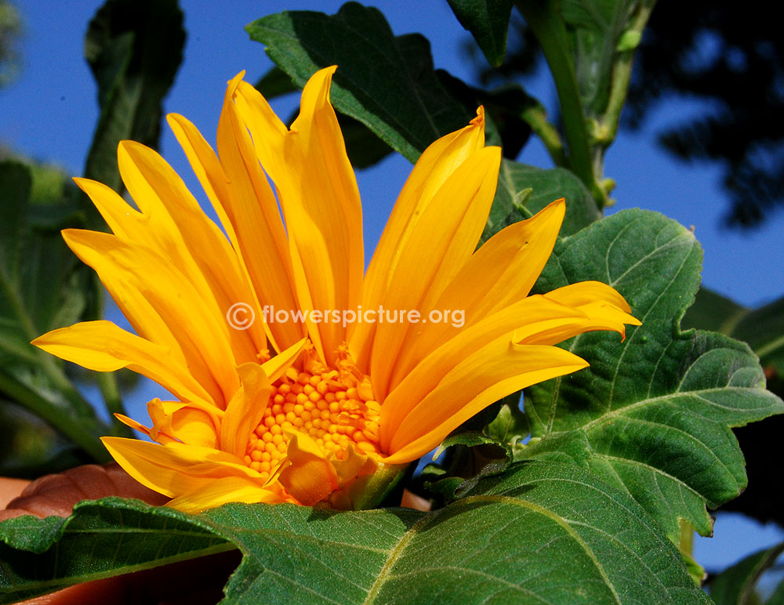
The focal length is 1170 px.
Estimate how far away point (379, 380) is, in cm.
22.7
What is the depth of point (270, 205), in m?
0.229
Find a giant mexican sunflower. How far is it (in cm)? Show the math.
Location: (307, 265)
Opposite edges: (39, 340), (618, 298)
Size in the image = sqrt((618 - 39)^2 + (340 - 298)^2) = 581 px
True size ≈ 10.8 cm
Distance = focal length * true size / size in the image = 1170 * 10.8 / 581 = 21.7 cm
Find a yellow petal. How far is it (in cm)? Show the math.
Location: (313, 204)
Opposite edges: (306, 84), (335, 359)
Size in the image = sqrt((335 - 306)^2 + (359 - 84)^2) = 277 px
True size ≈ 5.3 cm
Distance = focal length * true size / size in the image = 1170 * 5.3 / 277 = 22.4 cm
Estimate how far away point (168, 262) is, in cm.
22.0
